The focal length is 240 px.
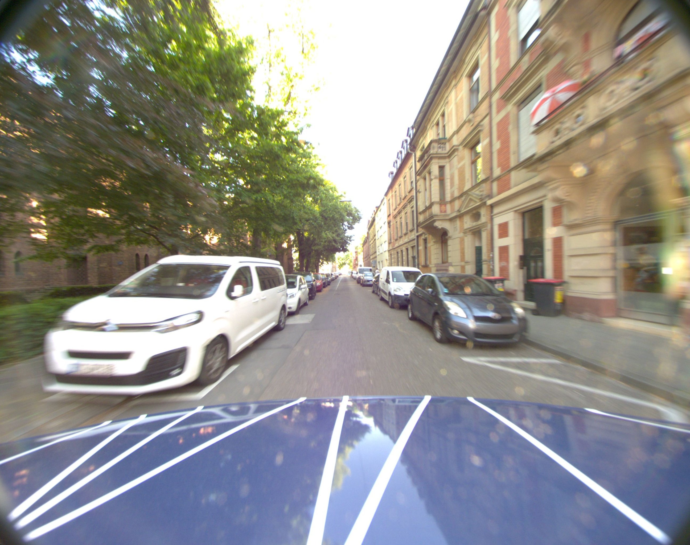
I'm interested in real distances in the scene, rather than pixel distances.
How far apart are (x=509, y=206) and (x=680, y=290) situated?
5.23 meters

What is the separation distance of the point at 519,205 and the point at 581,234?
2.65 metres

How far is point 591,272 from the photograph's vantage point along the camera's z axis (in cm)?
602

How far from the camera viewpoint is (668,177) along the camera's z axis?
16.3ft

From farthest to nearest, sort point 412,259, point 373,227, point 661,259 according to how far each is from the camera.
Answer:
point 373,227 → point 412,259 → point 661,259

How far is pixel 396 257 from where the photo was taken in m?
29.4

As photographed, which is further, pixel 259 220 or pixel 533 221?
pixel 259 220

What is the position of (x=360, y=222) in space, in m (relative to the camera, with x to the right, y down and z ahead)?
(2.25, -8.48, 38.67)

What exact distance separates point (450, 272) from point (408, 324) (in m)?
7.94

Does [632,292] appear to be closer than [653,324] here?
No

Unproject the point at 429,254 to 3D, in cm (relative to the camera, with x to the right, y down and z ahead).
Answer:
(618, -159, 1805)

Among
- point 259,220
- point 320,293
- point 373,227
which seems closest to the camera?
point 259,220

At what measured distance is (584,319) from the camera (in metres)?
6.13

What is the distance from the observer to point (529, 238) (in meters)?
8.69

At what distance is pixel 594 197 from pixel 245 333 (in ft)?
27.9

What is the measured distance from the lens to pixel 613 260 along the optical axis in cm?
575

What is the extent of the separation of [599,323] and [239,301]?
26.6ft

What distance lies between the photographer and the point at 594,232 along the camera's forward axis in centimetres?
589

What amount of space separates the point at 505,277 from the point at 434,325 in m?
5.88

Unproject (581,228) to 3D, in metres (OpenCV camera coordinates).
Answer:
(5.94, -1.18, 6.11)

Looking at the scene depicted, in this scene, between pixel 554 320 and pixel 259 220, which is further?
pixel 259 220

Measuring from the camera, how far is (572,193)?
6.13 m

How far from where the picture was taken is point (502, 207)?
30.8ft
